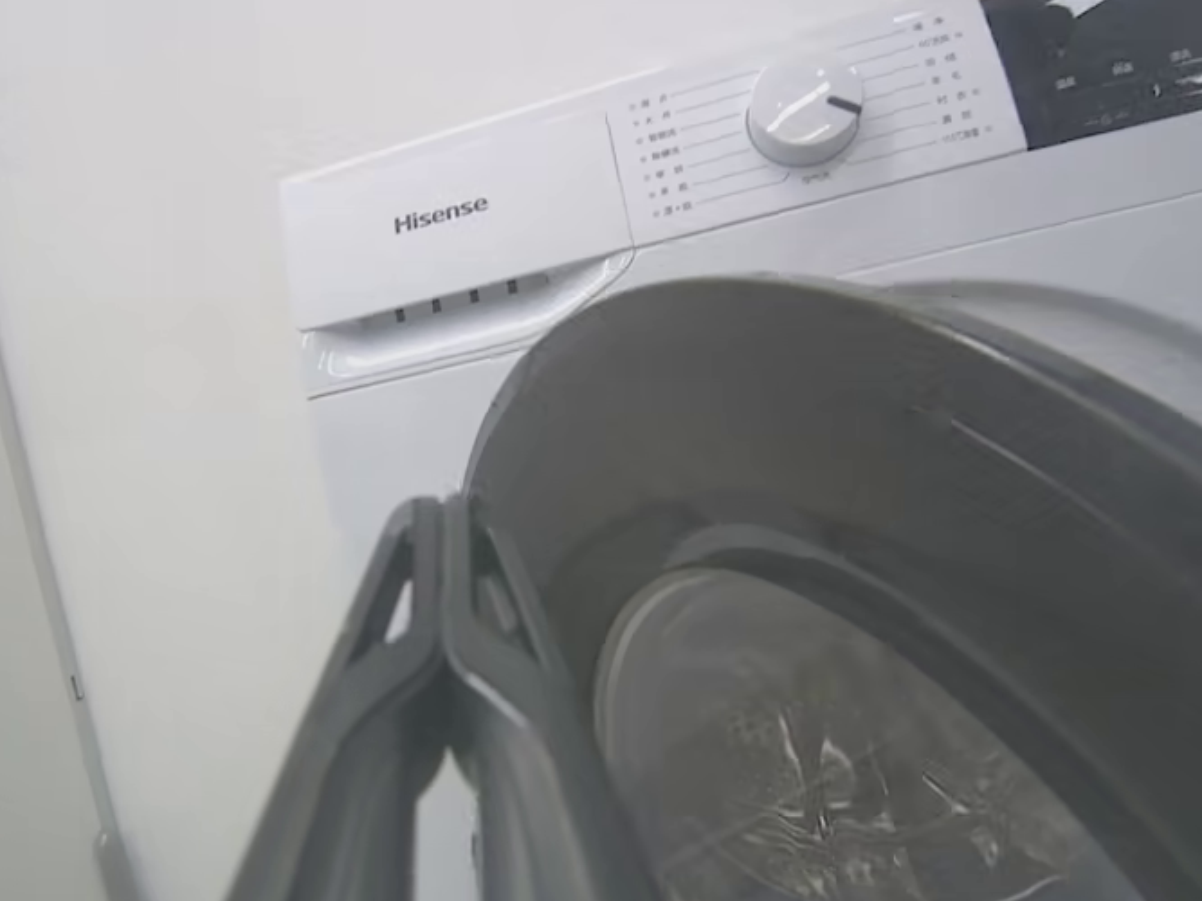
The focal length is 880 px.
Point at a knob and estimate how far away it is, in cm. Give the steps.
Location: (806, 91)
Endpoints: (746, 113), (858, 113)
Apparent size = 858 - 746 = 112 px
Actual size: about 5.8 cm
Distance = focal length * actual size / apparent size = 880 * 5.8 / 112 = 45.6 cm
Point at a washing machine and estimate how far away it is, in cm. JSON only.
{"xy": [1143, 157], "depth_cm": 42.0}
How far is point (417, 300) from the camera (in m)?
0.499
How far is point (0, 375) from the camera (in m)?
1.094
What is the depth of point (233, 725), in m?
1.165
